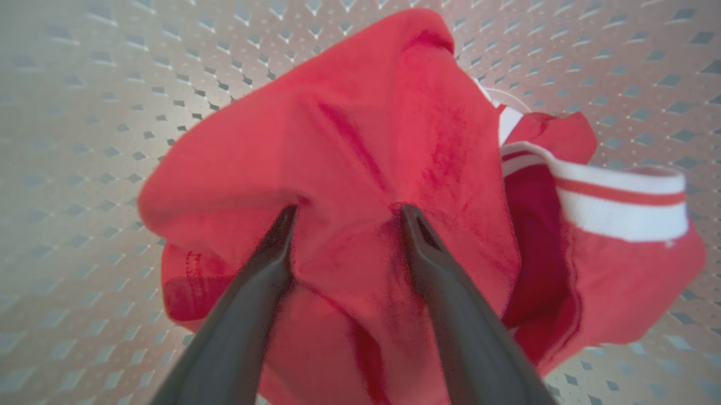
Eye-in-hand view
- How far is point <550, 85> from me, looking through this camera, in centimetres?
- roughly 14.5 cm
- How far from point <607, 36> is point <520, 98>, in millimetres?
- roughly 54 mm
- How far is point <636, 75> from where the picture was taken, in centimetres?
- roughly 11.6 cm
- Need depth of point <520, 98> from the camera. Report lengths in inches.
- roughly 6.3 in
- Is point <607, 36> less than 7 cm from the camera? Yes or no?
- no
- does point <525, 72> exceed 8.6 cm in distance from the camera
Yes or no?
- yes
